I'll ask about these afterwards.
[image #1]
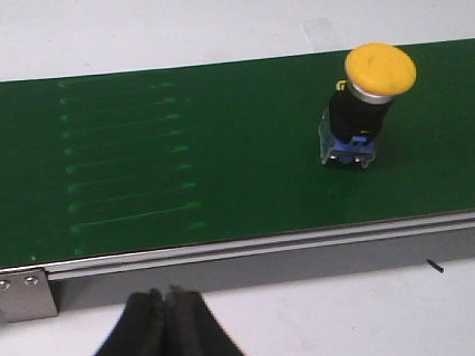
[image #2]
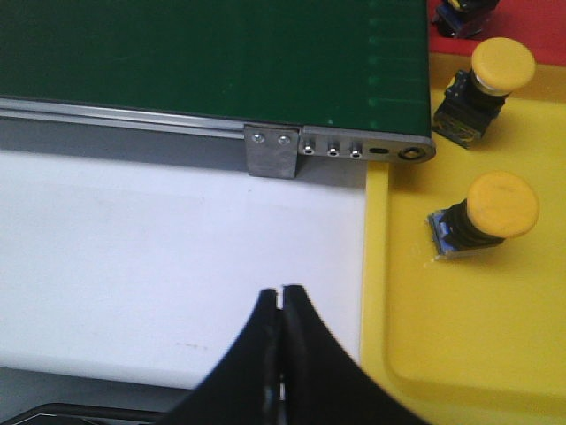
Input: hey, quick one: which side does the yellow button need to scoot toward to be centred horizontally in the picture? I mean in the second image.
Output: left
